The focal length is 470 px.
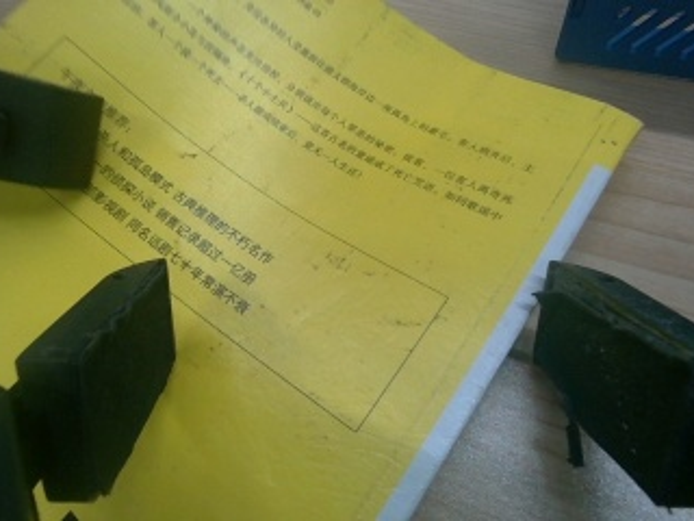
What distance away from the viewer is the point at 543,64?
0.159m

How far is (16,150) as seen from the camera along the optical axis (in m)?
0.099

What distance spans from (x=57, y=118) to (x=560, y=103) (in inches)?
4.85

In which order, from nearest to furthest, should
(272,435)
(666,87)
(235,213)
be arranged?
(272,435) < (235,213) < (666,87)

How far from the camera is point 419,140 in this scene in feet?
0.367

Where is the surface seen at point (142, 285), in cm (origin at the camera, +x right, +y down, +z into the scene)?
(-3.4, 0.4, 7.5)

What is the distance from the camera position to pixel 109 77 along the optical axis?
109mm

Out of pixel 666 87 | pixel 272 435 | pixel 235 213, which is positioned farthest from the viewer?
pixel 666 87

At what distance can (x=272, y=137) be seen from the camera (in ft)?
0.365

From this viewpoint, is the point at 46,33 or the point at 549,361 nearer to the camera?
the point at 549,361

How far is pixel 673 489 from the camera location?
0.215 feet

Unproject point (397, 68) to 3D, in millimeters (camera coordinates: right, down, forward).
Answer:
(13, -50, 124)

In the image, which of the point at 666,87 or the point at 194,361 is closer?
the point at 194,361

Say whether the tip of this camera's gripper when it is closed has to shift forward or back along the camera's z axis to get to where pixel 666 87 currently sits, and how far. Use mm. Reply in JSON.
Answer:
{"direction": "forward", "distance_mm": 34}

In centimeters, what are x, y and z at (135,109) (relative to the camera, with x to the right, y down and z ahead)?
(-5.0, -3.6, 10.9)

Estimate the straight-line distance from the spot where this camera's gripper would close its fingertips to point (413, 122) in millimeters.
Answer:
43

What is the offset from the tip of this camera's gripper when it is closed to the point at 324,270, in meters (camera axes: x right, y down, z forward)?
(-0.005, -0.004, -0.018)

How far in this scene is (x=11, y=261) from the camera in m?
0.096

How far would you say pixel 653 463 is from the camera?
0.067m

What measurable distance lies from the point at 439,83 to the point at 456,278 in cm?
5.8

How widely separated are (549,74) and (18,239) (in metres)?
0.159

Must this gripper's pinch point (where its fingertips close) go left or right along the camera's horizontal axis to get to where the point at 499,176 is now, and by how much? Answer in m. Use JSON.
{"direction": "right", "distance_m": 0.032}

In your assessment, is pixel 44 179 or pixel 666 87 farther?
pixel 666 87

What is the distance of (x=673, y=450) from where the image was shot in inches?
2.53

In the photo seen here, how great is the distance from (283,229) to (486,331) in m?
0.045
